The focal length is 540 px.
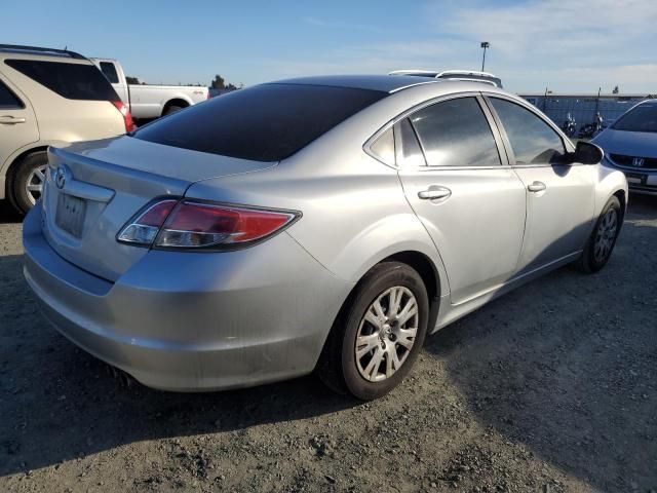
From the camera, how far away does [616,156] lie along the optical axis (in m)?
8.14

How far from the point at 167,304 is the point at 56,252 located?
0.87 m

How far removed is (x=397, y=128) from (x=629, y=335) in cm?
226

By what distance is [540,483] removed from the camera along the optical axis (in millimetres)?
2279

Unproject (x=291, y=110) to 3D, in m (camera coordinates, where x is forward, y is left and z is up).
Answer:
(2.95, 0.20, 0.74)

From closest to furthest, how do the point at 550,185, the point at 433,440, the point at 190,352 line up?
the point at 190,352, the point at 433,440, the point at 550,185

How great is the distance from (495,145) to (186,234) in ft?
7.07

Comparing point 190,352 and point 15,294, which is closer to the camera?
point 190,352

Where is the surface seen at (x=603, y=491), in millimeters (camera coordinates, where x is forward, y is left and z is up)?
(2246, -1132, -1009)

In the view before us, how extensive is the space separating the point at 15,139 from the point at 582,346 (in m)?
5.55

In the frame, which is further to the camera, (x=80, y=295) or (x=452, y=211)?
(x=452, y=211)

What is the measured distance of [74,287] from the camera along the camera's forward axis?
2.30 meters

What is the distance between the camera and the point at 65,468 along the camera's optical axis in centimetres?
227

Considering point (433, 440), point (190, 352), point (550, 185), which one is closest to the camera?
point (190, 352)

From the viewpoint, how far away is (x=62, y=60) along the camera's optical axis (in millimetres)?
6148

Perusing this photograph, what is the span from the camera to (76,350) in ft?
10.3

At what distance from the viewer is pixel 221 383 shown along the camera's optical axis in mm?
2240

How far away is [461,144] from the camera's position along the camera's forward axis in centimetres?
317

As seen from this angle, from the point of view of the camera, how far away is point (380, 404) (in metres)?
2.80

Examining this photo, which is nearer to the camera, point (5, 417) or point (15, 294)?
point (5, 417)

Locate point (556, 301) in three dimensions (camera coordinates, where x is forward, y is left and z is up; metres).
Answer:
(4.22, -1.77, -0.43)

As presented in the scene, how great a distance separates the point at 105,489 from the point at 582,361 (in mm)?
2705

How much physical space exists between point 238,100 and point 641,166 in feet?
22.1
